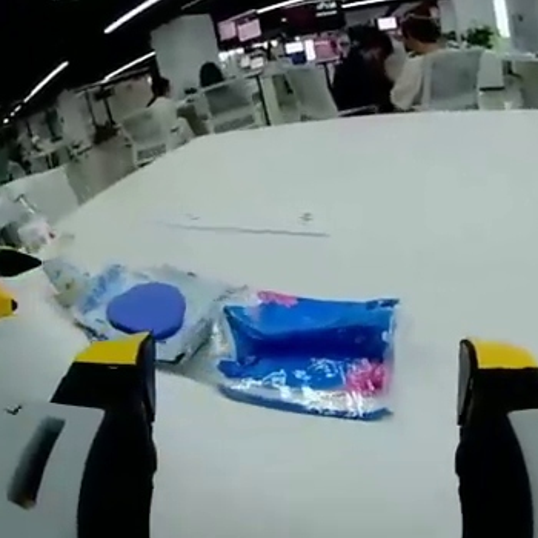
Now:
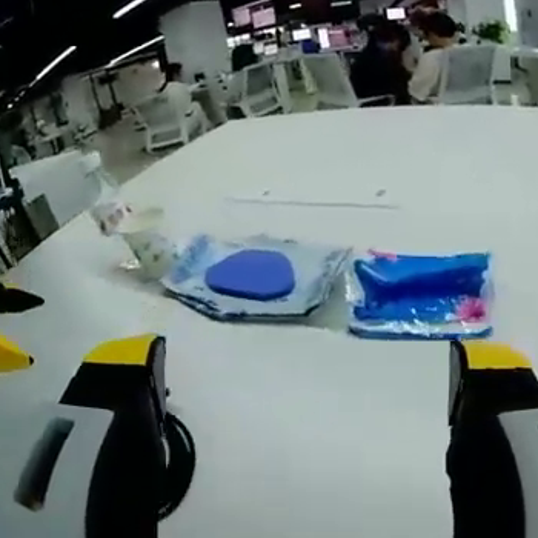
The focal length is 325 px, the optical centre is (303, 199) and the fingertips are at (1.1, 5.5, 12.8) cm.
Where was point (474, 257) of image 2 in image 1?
[380, 310]
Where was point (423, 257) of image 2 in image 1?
[329, 302]
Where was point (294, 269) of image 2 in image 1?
[186, 307]
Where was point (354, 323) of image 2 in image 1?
[221, 380]
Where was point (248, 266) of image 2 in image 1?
[143, 301]
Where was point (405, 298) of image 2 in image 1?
[287, 356]
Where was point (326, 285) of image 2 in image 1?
[200, 331]
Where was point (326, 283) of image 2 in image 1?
[200, 329]
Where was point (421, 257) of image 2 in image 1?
[327, 302]
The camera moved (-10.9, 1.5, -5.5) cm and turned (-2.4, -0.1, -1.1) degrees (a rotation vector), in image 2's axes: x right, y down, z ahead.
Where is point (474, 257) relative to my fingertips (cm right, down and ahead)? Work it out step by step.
Same point in image 1: (380, 310)
Lens distortion: too large to triangulate
Depth by eye: about 25.8 cm
Right of the camera: about 15.3 cm
Down from the camera: about 5.2 cm
Offset = (right, down, depth) - fingertips = (15.3, 5.2, 25.8) - (1.1, 5.5, 12.8) = (14.2, -0.3, 13.0) cm
Is that point where the fingertips would close? no
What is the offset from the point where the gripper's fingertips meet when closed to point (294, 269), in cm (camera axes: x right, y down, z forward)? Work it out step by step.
Same point in image 1: (186, 307)
Lens distortion: too large to triangulate
Depth by eye: about 35.4 cm
Right of the camera: about -1.0 cm
Down from the camera: about 7.8 cm
Offset = (right, down, depth) - fingertips = (-1.0, 7.8, 35.4) - (1.1, 5.5, 12.8) = (-2.1, 2.3, 22.6) cm
Is that point where the fingertips would close? no
